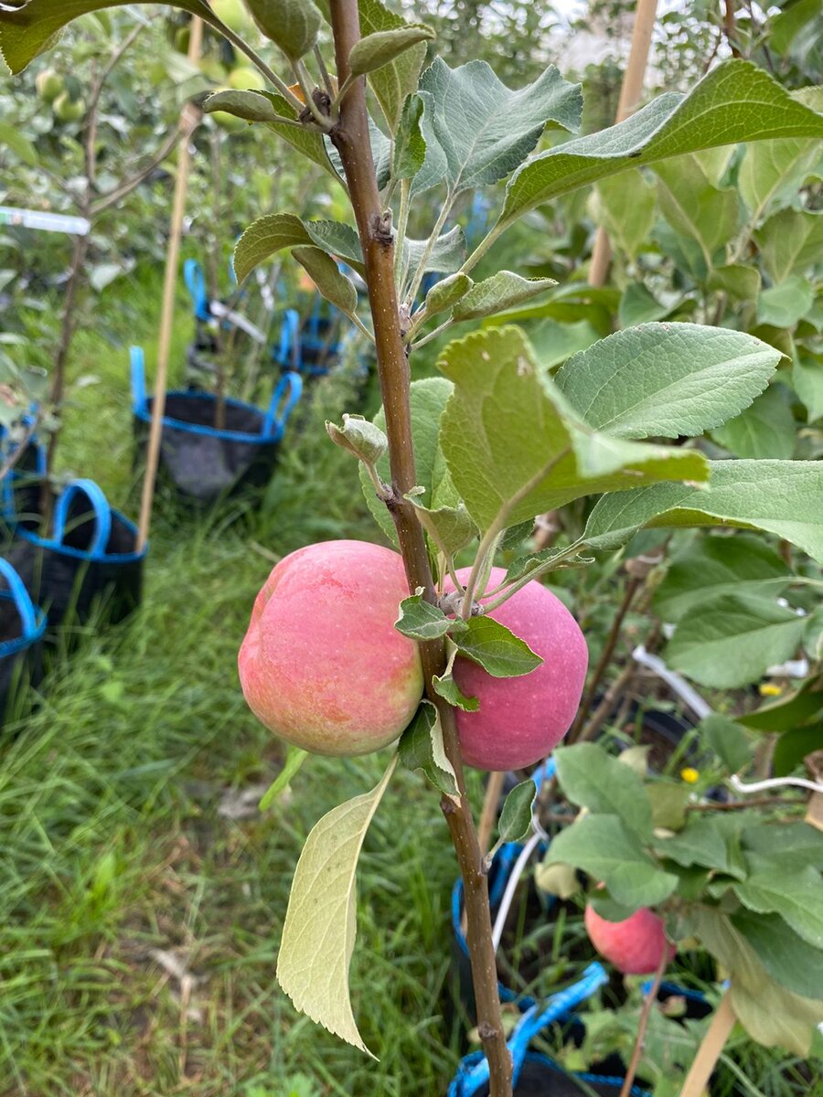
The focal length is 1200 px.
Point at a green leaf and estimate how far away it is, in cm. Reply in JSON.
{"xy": [327, 915], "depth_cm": 42.2}
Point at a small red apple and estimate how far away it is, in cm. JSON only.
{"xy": [630, 940], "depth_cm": 68.2}
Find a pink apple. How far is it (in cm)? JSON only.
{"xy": [333, 651], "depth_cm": 42.3}
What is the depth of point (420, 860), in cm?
87.8
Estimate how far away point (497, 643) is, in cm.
40.2
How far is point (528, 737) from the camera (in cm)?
43.3
